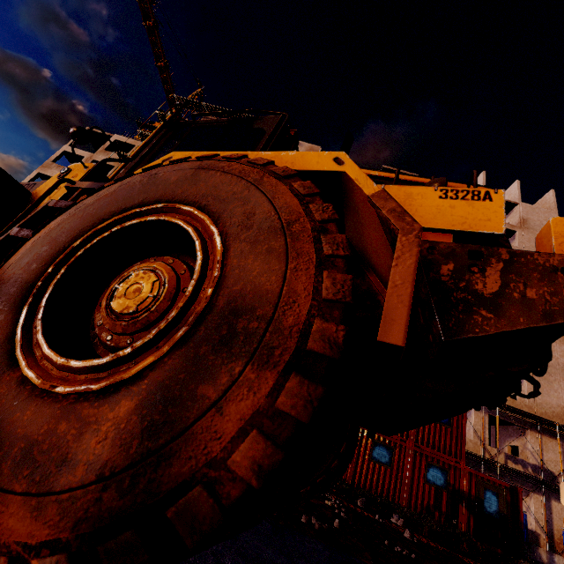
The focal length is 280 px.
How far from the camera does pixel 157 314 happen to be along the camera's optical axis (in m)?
1.19

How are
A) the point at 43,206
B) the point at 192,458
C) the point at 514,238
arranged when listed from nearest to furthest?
the point at 192,458
the point at 43,206
the point at 514,238

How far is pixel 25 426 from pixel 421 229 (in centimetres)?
159

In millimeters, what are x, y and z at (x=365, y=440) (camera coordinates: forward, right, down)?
(13023, 3846, 7305)

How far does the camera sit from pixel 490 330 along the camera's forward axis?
125cm

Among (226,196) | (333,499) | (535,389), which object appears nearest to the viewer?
(226,196)

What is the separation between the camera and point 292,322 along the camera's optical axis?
2.94 ft

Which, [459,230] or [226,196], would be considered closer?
[226,196]

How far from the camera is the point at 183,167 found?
1.57 m

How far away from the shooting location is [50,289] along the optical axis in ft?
4.13

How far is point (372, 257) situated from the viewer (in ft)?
6.00

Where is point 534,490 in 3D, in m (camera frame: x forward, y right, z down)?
(18.98, 17.00, 14.03)

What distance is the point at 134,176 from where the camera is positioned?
65.9 inches

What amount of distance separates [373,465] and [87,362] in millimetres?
14796

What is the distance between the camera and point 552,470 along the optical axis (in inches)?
778

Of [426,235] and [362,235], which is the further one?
[426,235]

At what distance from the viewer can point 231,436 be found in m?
0.76

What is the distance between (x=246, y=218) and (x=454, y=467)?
53.7 feet

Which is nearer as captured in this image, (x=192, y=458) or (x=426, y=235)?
(x=192, y=458)

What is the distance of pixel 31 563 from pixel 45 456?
0.23 meters

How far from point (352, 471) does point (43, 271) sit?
14.5m

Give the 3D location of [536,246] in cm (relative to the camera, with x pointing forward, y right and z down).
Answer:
(181, 163, -23)

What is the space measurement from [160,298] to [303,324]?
68 cm
